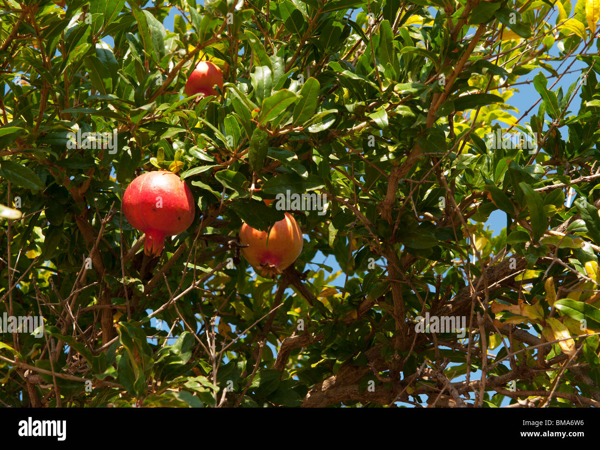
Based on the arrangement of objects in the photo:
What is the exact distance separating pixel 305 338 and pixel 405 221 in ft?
2.28

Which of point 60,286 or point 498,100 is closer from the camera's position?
point 498,100

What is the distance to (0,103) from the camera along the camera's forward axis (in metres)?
2.22

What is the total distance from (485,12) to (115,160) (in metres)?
1.35

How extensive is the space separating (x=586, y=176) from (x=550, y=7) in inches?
31.7

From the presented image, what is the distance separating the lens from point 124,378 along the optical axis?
1.59 metres

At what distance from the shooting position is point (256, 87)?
175 centimetres

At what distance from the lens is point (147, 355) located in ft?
5.46

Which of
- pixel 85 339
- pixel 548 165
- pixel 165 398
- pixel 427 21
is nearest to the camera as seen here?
pixel 165 398

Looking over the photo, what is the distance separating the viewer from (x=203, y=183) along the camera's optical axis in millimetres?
2010

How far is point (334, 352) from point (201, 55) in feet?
4.87

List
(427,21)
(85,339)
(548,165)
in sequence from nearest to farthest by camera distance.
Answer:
(85,339)
(548,165)
(427,21)

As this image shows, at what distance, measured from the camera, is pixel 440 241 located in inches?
87.2

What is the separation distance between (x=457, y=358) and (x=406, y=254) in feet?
1.65

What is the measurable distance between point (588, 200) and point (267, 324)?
1521 millimetres

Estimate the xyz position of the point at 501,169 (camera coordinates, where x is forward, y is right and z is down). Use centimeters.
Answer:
(216, 74, -20)

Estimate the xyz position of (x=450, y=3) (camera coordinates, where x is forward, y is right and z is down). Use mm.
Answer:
(1773, 457, -671)

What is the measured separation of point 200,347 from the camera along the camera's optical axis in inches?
110

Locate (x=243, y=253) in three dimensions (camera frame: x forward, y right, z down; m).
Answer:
(2.33, -0.22, 0.11)

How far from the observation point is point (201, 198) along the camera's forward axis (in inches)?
81.7

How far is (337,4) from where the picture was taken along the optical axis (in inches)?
80.0

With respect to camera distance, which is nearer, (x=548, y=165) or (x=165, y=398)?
(x=165, y=398)

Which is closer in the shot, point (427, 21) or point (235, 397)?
point (235, 397)
